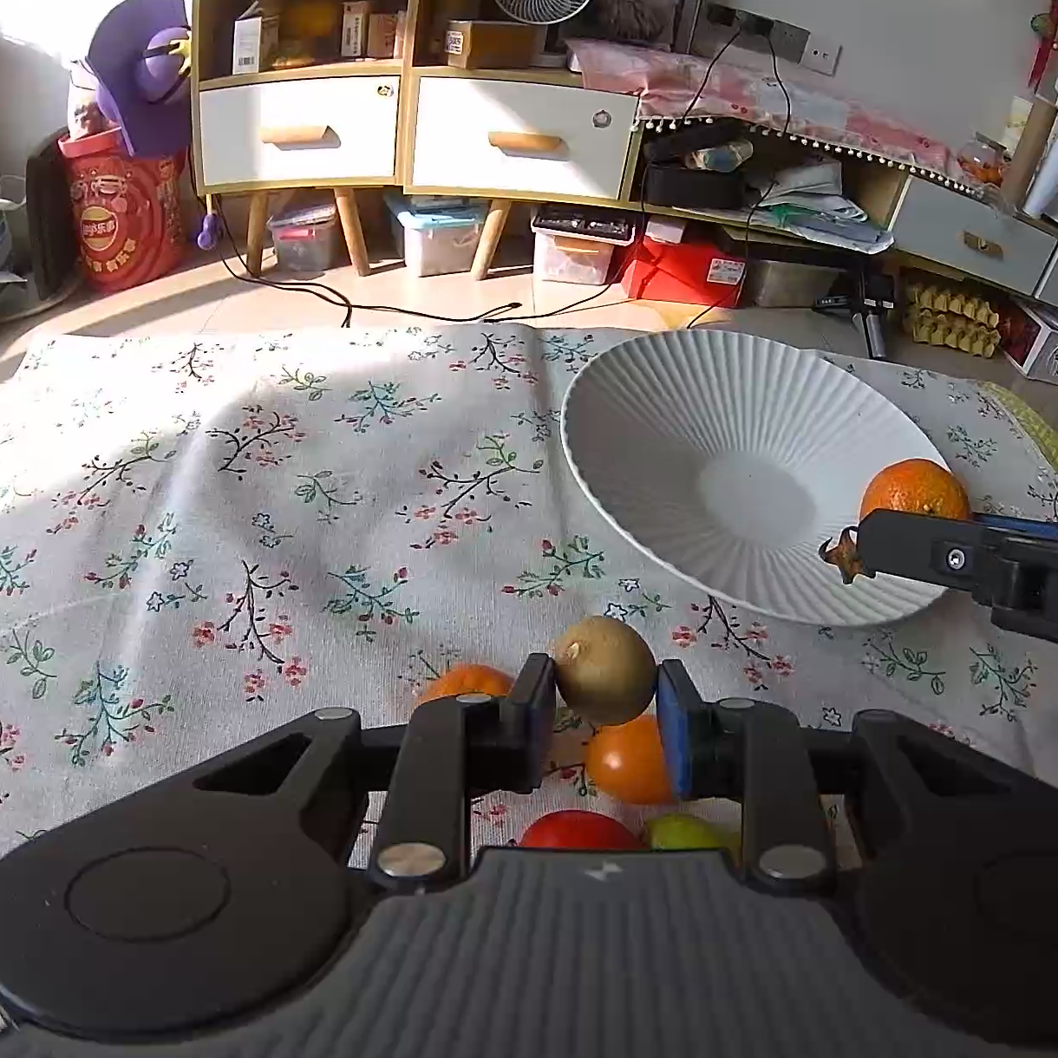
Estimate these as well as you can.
Query: Which of these two is further from the camera: the floral cloth located at (186, 543), the small yellowish round fruit located at (605, 668)? Tell me briefly.
Result: The floral cloth, I'd say.
Query: Quick one: is the small yellowish round fruit located at (605, 668) under 6 centimeters wide? Reply YES or NO.
Result: YES
Query: Between the small yellowish round fruit located at (605, 668) and the white ribbed plate located at (726, 453), how far is it in cm? Tell me briefly.
Result: About 22.8 centimeters apart.
